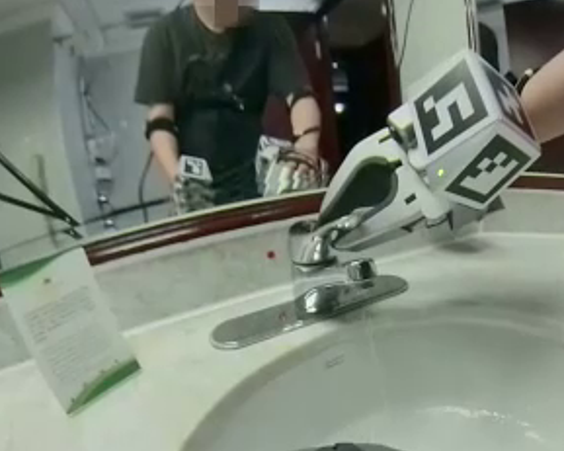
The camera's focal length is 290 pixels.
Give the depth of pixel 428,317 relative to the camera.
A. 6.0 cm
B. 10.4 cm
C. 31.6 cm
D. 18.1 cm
C

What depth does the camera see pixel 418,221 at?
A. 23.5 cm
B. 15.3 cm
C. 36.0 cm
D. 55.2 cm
A

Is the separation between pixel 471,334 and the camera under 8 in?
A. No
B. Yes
A

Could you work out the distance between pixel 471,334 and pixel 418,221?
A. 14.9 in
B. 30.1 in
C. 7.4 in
C

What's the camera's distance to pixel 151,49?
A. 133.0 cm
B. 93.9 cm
B

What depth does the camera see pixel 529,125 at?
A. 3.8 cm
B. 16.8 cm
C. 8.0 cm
B

